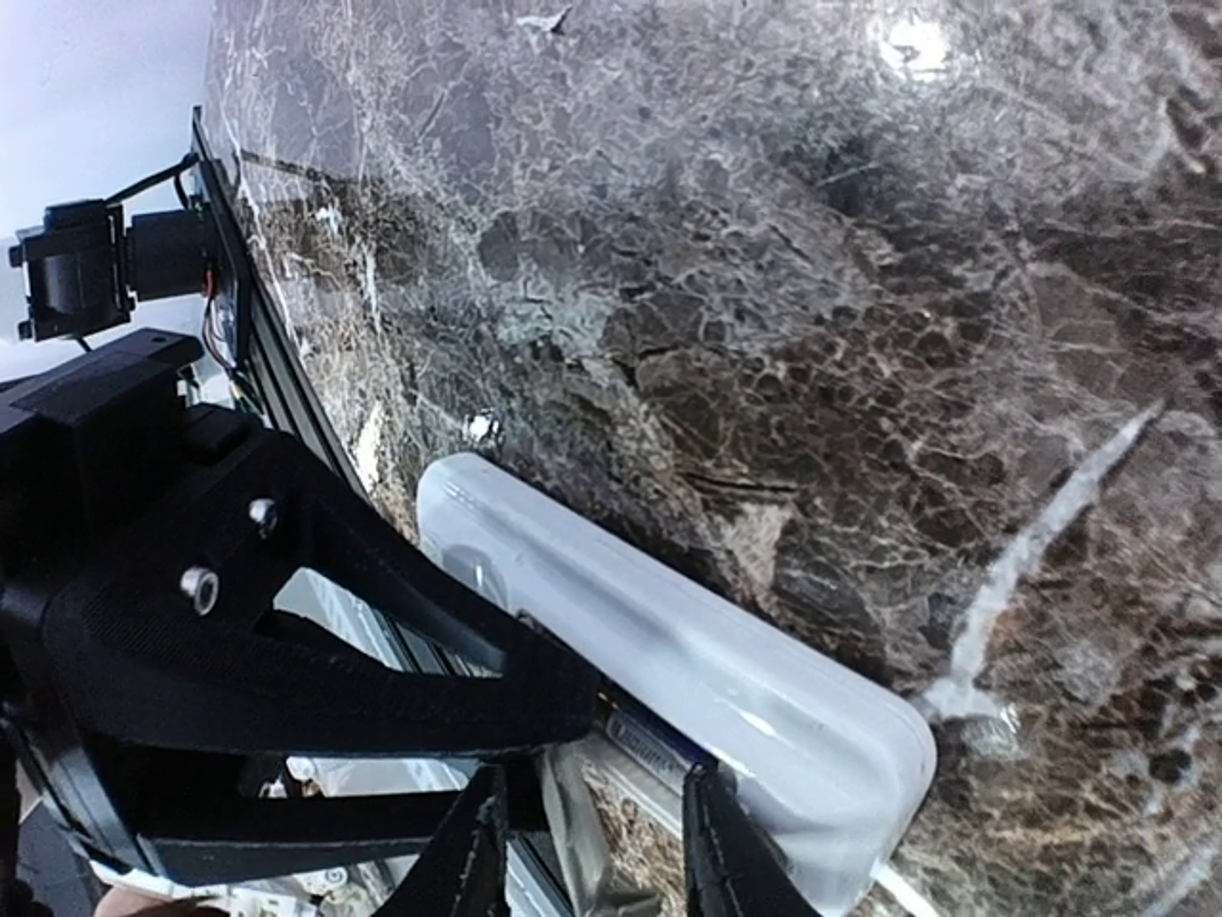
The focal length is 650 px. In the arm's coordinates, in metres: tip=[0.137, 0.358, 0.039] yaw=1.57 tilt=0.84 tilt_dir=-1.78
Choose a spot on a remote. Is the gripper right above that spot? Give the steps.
Remote: pixel (671, 642)
Where the gripper would land: (673, 741)
Offset right in the image: about -0.003 m
Offset up in the image: about 0.018 m
Image right, in the arm's axes = (cos(yaw), sin(yaw)) = (cos(1.57), sin(1.57)) = (0.001, 1.000)
Image up, in the arm's axes = (-sin(yaw), cos(yaw)) = (-1.000, 0.001)
Move = offset right * image right + offset up * image up = -0.003 * (0.001, 1.000) + 0.018 * (-1.000, 0.001) = (-0.018, -0.003) m
Target = tip + move = (0.137, 0.358) + (-0.018, -0.003) = (0.119, 0.355) m
Length of the move = sqrt((-0.018)^2 + (-0.003)^2) = 0.018 m
Lined up (within 0.02 m)? 0.018 < 0.02, so yes
